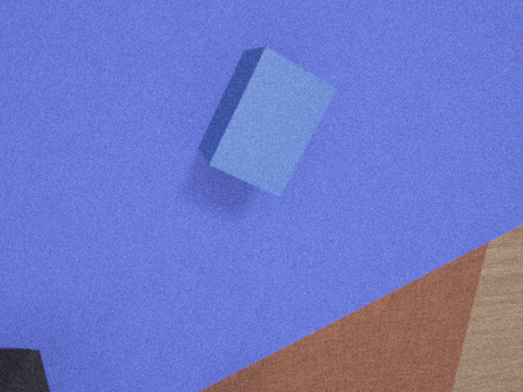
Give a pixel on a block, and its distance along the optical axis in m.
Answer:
(265,119), 0.160 m

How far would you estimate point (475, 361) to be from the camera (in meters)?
1.66

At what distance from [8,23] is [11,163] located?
5.4 cm

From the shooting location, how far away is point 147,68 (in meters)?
0.18

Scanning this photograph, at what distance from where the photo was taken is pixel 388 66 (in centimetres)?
20.5

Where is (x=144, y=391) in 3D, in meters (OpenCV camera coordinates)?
(-0.064, 0.107, 0.221)

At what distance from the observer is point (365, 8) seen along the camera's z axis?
0.19 meters

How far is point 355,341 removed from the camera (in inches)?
9.89

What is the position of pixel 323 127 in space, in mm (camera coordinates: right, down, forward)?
(30, -33, 205)

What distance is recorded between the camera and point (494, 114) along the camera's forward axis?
228mm

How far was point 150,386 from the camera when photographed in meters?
0.22

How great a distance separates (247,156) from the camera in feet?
0.53
